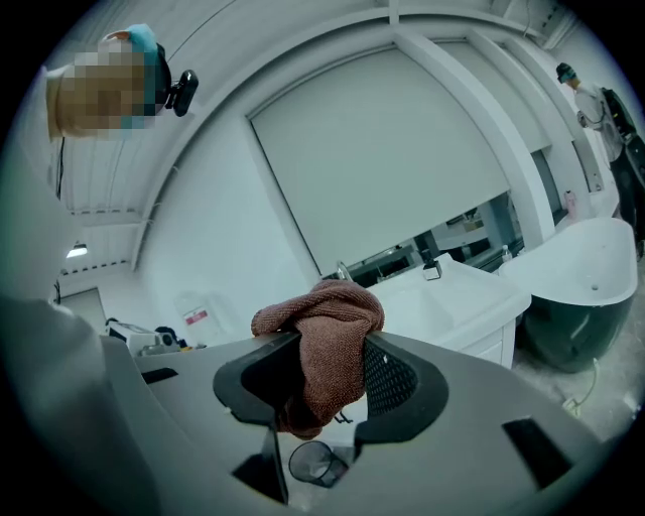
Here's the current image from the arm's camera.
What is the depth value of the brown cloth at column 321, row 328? It's about 9.5 cm away.
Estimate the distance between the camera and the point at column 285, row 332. Somewhere near 9.8 cm.
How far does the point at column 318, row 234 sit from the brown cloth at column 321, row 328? Looks like 97.3 cm.
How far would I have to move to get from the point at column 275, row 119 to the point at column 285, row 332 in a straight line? Close to 163.8 cm.
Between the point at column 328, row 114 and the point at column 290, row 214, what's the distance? 84.6 cm or so.
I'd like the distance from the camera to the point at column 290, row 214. The depth is 111.0 cm.
